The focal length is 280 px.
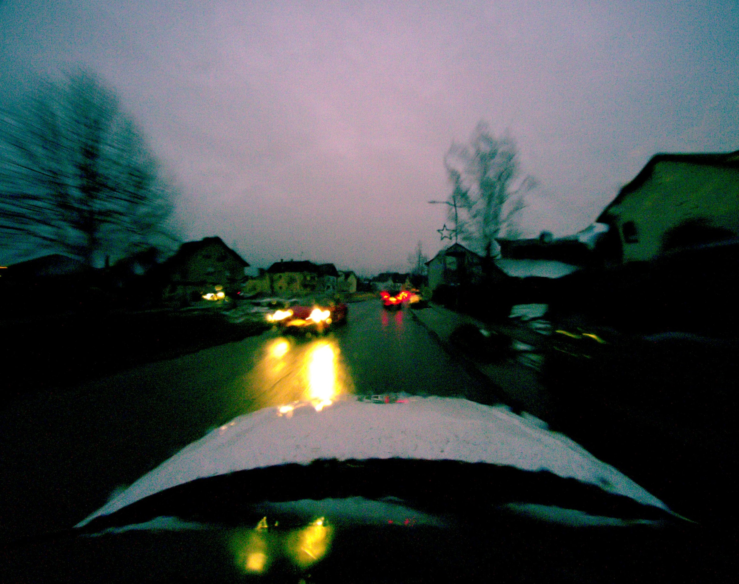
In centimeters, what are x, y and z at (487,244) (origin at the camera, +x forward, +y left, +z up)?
(740, -301, 122)

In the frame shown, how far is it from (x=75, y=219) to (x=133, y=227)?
5.87ft

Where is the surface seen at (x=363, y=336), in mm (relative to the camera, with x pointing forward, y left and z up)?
(9294, 394, -1541)

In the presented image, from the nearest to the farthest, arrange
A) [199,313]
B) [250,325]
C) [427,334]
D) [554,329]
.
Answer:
[554,329] < [427,334] < [250,325] < [199,313]

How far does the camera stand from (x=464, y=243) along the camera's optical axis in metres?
6.84

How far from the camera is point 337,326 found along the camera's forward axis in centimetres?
1123

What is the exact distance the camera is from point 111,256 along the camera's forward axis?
9898mm

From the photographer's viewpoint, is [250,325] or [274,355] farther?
[250,325]

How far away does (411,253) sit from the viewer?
2639 centimetres

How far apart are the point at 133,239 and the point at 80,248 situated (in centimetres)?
220

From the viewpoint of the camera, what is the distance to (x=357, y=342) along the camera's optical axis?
26.5 feet

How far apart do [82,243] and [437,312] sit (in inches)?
678

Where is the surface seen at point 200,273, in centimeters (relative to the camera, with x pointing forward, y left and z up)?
(4853, 3053, 293)

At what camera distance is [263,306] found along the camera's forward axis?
69.8 feet

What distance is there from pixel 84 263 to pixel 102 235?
127 centimetres

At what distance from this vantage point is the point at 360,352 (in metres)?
6.94

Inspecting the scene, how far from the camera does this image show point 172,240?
34.7 ft

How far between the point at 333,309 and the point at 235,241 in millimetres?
9431

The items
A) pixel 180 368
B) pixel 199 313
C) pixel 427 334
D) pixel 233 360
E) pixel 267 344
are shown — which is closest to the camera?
pixel 180 368

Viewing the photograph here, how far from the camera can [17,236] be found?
839 centimetres

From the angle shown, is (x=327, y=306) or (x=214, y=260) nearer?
(x=327, y=306)

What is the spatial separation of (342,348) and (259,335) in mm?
3988

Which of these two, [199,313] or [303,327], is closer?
[303,327]
